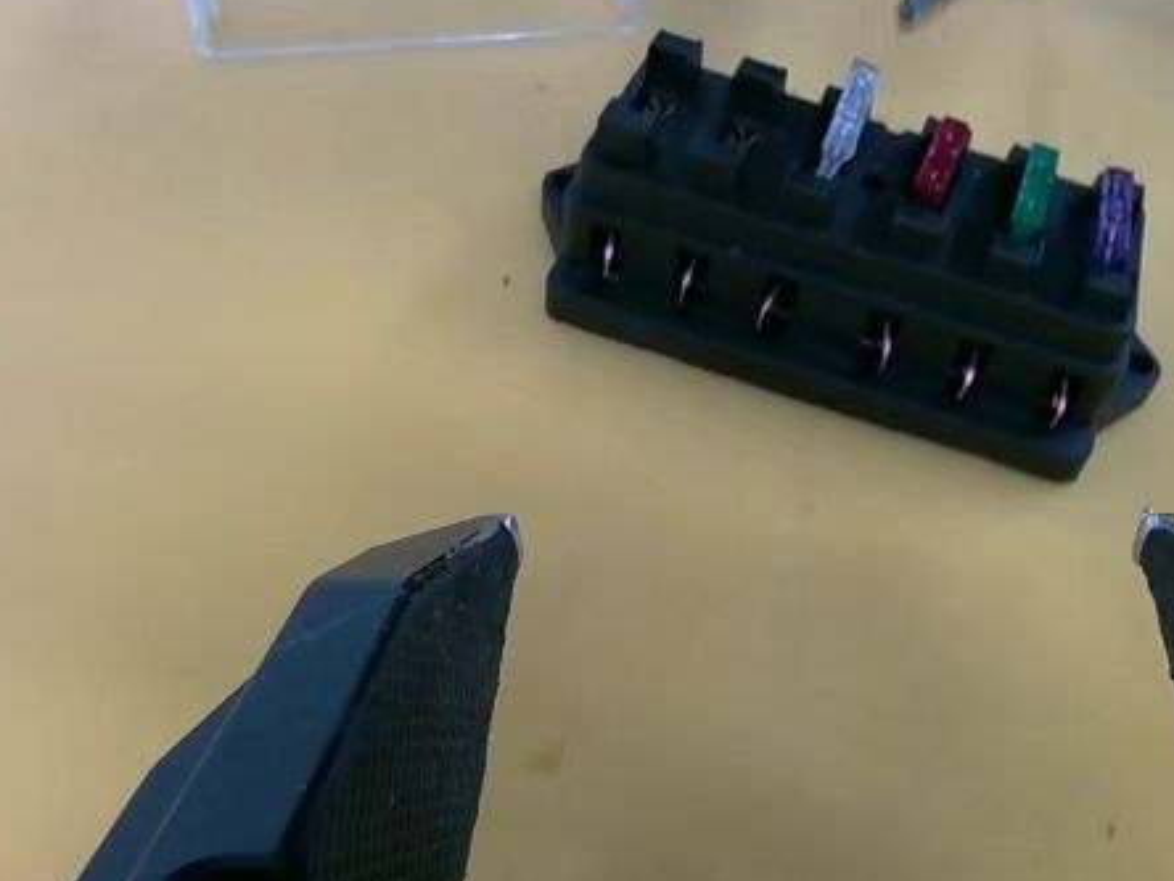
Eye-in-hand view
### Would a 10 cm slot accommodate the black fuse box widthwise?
yes

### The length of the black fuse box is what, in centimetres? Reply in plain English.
Judging from the image, the black fuse box is about 9.8 cm long.

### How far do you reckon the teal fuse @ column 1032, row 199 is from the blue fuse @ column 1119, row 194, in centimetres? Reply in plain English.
Measured point to point, the teal fuse @ column 1032, row 199 and the blue fuse @ column 1119, row 194 are 1.8 cm apart.

